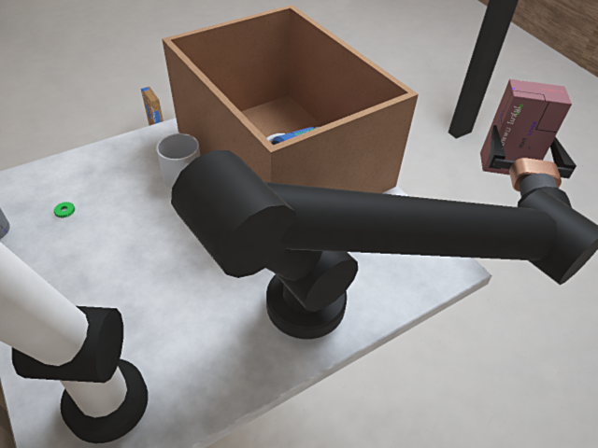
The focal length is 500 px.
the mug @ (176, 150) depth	102.8cm
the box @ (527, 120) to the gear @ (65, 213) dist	86.0cm
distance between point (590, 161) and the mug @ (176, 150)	213.9cm
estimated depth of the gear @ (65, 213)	94.4cm
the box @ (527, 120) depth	89.5cm
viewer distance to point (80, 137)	239.3cm
